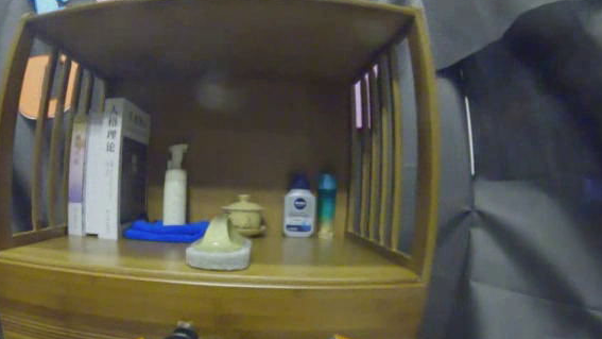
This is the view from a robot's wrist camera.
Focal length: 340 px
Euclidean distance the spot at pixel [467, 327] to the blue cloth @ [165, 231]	91.2 cm
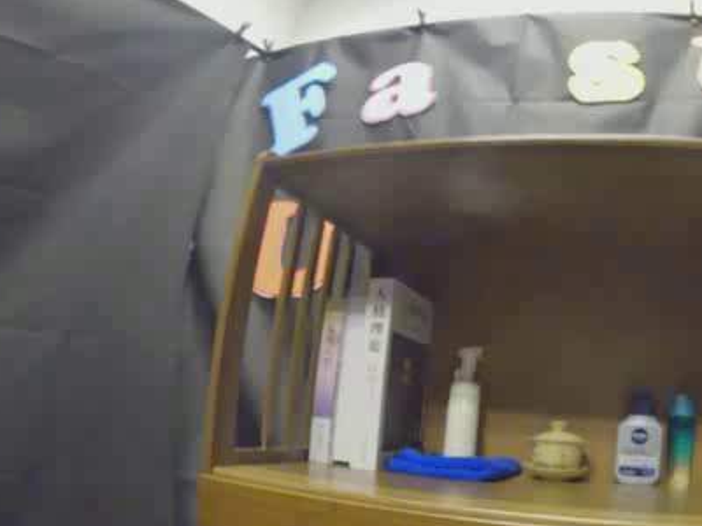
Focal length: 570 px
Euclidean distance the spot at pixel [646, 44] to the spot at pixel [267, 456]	144.6 cm
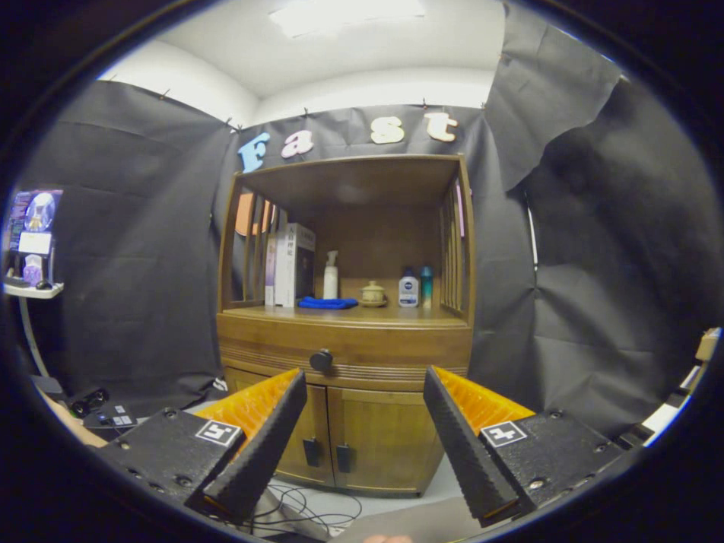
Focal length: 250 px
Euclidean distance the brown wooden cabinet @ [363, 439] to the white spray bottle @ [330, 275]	55.3 cm
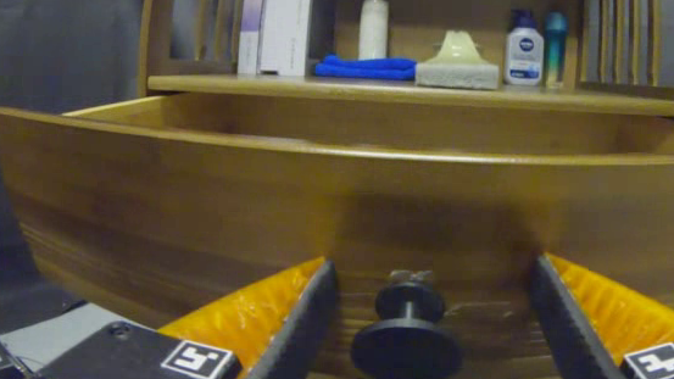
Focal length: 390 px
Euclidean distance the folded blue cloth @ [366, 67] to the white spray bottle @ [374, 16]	13.7 cm
